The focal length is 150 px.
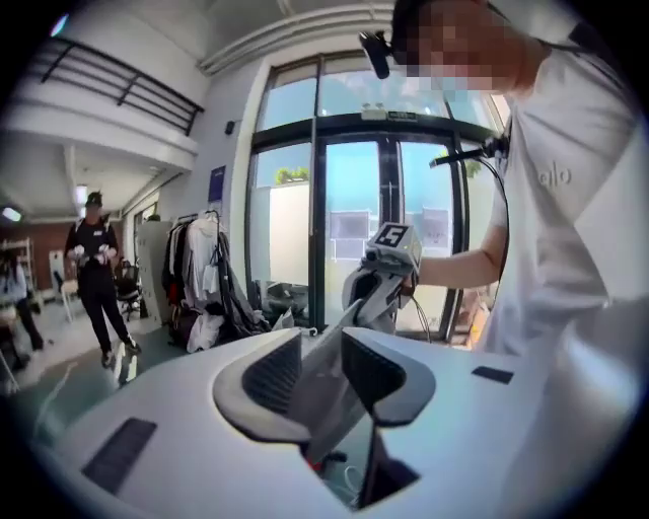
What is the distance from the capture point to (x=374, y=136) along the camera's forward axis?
54.03 inches

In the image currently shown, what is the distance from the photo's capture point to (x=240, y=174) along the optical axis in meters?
1.576

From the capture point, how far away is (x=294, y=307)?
194.0 cm

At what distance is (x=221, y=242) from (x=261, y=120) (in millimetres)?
1782

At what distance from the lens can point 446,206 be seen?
4.268ft

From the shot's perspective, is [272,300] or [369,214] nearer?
[369,214]

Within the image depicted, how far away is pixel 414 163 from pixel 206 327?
9.128ft

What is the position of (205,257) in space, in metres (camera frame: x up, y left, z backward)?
(-0.004, 1.173, -1.296)

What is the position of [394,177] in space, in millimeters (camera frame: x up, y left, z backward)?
(820, -731, -1386)

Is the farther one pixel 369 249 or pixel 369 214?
pixel 369 214

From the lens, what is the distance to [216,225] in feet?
4.487

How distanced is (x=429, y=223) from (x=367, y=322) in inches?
62.55

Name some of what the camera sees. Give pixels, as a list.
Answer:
- bag [330,406]

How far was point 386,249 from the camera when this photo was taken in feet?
0.848

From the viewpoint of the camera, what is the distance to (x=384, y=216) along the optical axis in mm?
1443

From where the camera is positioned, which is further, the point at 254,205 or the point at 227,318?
the point at 254,205

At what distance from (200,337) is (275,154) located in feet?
7.378

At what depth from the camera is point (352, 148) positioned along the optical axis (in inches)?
57.28
